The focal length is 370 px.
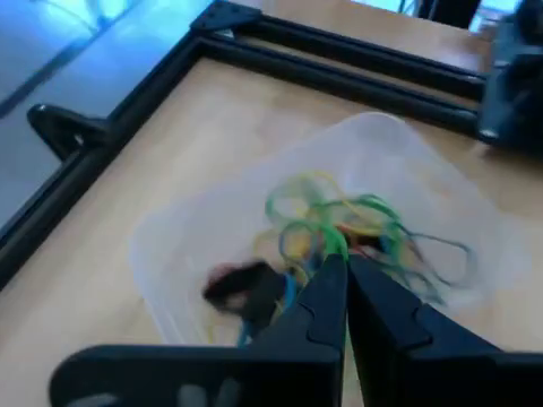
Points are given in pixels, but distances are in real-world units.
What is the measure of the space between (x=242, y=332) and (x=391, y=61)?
311 millimetres

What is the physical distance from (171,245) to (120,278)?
43 millimetres

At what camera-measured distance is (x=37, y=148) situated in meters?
1.517

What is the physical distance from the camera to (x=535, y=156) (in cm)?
30.3

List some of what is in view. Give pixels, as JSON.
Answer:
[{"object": "green band", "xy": [333, 240]}]

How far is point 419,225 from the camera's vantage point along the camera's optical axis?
0.294 meters

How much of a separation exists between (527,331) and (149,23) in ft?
6.928

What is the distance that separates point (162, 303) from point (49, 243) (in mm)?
108

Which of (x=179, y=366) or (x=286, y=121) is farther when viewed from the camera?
(x=286, y=121)

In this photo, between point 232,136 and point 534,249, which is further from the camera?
point 232,136

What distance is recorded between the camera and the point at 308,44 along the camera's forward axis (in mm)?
406

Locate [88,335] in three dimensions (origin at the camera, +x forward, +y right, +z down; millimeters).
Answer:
(259, -125, 90)

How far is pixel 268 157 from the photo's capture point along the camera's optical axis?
13.23 inches

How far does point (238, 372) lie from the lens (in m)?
0.035

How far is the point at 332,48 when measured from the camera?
1.306 ft

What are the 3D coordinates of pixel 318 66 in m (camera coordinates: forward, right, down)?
(0.379, 0.049, -0.143)

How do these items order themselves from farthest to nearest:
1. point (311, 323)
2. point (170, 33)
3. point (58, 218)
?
point (170, 33) → point (58, 218) → point (311, 323)

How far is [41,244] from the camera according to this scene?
0.298 metres
